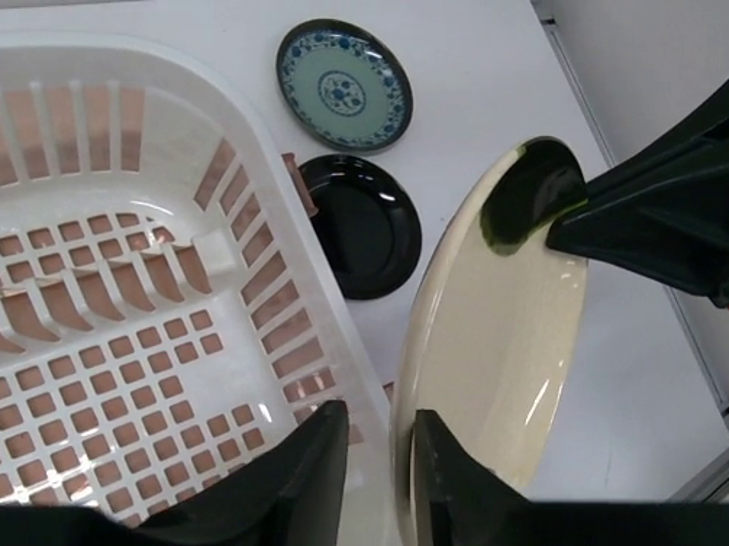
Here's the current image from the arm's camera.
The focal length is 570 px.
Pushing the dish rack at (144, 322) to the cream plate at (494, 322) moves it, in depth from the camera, closer
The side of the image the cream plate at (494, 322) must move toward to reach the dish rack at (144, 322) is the left.
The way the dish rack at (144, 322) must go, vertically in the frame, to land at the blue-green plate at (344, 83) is up.
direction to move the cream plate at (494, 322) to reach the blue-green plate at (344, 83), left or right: left
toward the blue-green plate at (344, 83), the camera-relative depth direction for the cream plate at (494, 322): farther
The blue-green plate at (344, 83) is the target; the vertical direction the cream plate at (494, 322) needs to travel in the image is up.
